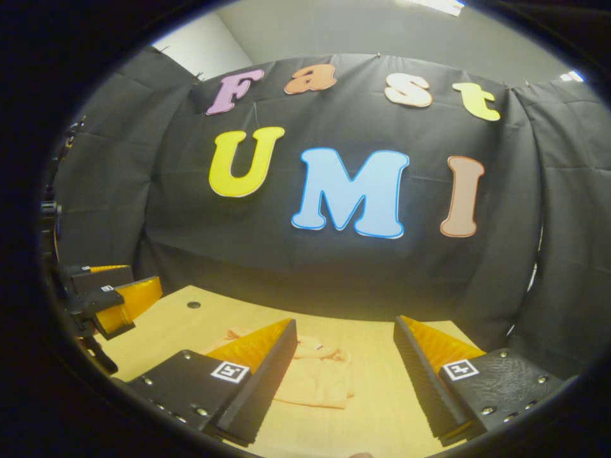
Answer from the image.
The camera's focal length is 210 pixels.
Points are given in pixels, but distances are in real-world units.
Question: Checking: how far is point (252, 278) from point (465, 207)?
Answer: Roughly 0.787 metres.

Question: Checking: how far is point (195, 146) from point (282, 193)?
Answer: Roughly 0.522 metres.

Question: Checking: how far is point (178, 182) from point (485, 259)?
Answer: Roughly 1.281 metres.

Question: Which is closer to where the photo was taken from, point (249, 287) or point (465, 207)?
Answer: Point (465, 207).

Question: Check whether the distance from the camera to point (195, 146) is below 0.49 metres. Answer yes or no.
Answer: No.

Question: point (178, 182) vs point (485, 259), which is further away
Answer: Point (178, 182).

